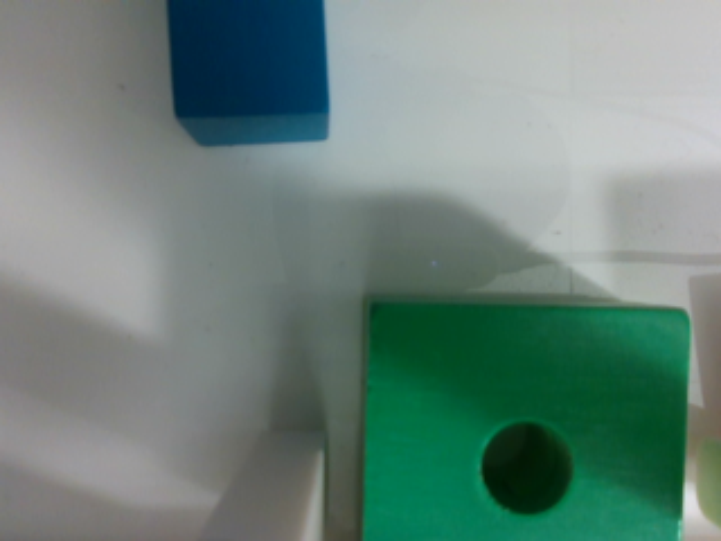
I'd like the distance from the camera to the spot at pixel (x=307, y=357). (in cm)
15.7 centimeters
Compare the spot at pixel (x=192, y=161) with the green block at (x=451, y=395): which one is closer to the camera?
The green block at (x=451, y=395)
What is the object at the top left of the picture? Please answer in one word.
Block
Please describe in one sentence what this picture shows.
The picture shows a blue block and a larger green block with a round hole on a pale, shadowed surface, with parts of a gripper visible at the lower edge.
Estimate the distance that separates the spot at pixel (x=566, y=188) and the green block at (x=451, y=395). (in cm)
6.1 centimeters
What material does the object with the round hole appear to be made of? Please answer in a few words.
Apparently painted wood
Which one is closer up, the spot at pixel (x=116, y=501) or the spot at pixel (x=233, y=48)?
The spot at pixel (x=233, y=48)
